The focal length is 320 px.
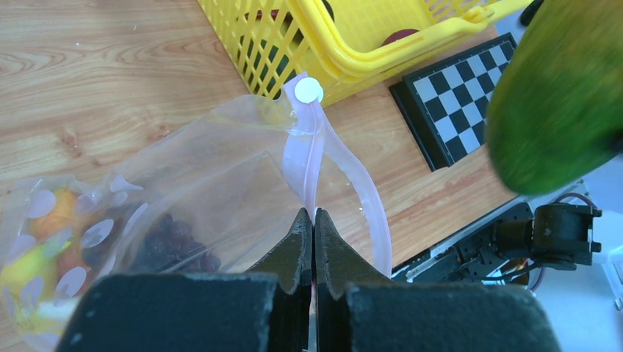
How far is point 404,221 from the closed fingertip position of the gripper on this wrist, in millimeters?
360

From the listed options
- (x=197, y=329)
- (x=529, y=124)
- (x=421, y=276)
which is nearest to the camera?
(x=197, y=329)

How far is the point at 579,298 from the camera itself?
605mm

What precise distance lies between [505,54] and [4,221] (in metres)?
0.77

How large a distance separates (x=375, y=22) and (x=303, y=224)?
0.51 meters

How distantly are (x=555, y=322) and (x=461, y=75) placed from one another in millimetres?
474

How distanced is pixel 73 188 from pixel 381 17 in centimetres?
50.5

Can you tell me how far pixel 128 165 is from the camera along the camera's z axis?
0.35 metres

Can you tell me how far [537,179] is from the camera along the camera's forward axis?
0.13m

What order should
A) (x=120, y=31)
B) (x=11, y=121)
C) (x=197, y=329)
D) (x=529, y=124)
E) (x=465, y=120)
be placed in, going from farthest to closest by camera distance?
1. (x=465, y=120)
2. (x=120, y=31)
3. (x=11, y=121)
4. (x=529, y=124)
5. (x=197, y=329)

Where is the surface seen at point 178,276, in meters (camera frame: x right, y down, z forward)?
(-0.015, 0.010, 0.034)

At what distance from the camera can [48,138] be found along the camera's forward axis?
12.83 inches

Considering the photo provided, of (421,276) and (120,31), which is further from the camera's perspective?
(421,276)

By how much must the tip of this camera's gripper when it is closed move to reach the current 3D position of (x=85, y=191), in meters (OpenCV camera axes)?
(-0.242, -0.004, 0.180)

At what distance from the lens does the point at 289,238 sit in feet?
0.34

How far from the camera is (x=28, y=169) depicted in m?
0.32

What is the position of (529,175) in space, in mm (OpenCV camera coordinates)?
(88, -1, 131)

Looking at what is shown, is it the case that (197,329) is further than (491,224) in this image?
No

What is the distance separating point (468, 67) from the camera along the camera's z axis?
1.805 ft

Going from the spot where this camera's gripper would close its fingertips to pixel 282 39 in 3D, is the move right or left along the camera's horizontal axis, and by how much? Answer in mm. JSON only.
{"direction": "left", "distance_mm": 28}

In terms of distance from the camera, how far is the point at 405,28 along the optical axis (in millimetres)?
551

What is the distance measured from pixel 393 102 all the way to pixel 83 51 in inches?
16.57

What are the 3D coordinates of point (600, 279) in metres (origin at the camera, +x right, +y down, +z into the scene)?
(0.584, 0.208, 0.646)

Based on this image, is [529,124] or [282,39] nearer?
[529,124]

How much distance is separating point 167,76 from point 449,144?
41.3cm

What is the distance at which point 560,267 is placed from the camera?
1.452 feet

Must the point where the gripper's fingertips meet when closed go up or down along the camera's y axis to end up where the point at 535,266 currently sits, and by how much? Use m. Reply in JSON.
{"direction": "down", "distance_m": 0.122}
